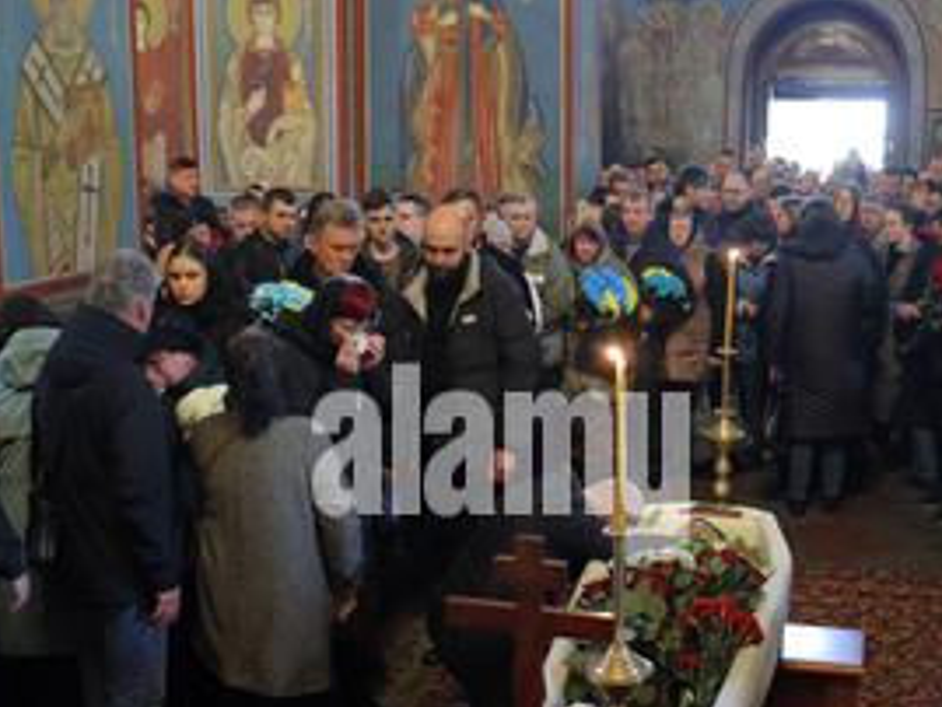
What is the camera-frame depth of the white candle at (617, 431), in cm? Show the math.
Opposite edges: (617, 345), (621, 541)
Real size across the view ≈ 38.5 cm
Size in pixels = √((621 - 617)² + (541 - 345)²) = 196 px
Focal length ≈ 1540 px
Depth = focal length · real size / size in pixels = 1540 · 38.5 / 196 = 302.5 cm
